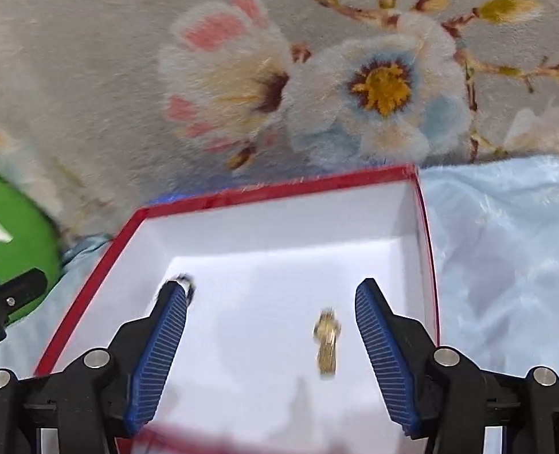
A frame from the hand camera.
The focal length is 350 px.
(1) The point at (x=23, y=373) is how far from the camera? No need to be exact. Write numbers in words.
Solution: thirty-seven centimetres
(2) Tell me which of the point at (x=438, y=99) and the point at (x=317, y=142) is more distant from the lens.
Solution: the point at (x=317, y=142)
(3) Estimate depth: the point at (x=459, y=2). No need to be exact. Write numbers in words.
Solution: twenty-six centimetres
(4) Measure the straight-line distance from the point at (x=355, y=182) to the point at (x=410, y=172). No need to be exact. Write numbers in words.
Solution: five centimetres
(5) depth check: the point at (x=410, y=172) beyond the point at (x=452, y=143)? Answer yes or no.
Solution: no
